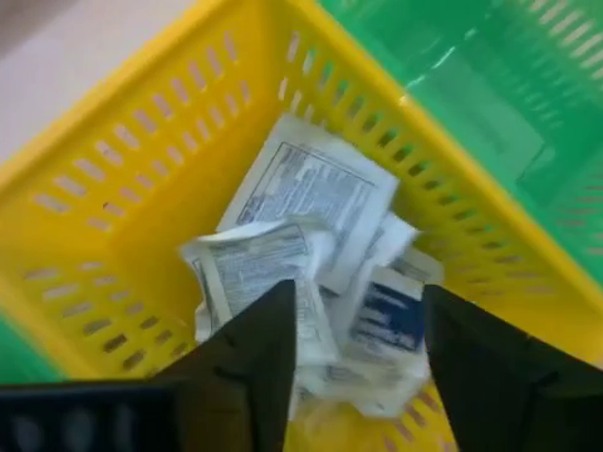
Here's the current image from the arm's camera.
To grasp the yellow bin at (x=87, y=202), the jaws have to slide left.
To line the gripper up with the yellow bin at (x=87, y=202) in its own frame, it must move 2.0 cm up.
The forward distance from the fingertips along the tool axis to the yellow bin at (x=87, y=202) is 2.7 cm.
